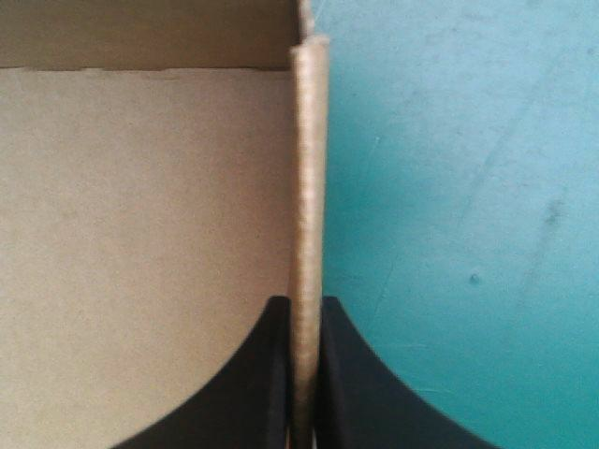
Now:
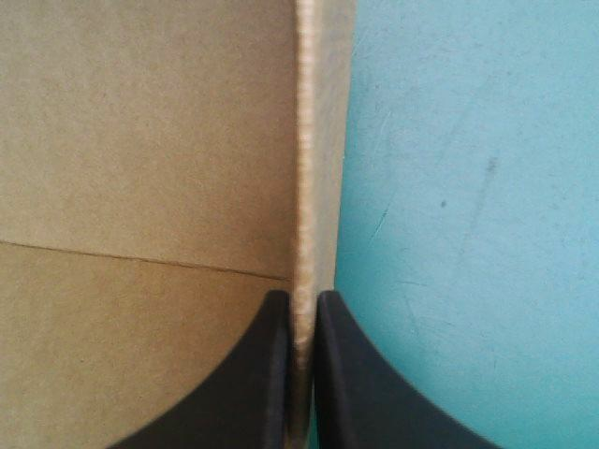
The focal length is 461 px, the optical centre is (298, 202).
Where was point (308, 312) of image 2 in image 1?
moved
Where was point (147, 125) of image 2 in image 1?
out of view
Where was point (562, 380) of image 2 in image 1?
out of view
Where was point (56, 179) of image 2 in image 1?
out of view
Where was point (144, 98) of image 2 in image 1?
out of view
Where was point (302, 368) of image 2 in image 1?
on the gripper
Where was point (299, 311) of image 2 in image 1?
moved
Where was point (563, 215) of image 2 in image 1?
out of view
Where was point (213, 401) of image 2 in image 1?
on the gripper
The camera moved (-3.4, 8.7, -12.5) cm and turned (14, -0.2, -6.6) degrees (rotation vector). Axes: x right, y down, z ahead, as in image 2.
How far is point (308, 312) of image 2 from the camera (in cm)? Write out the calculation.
Match in image 1: it moved, so can't triangulate
Estimated depth: about 10.3 cm
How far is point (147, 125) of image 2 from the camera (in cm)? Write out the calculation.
Match in image 1: out of view, so can't triangulate
Estimated depth: about 18.4 cm
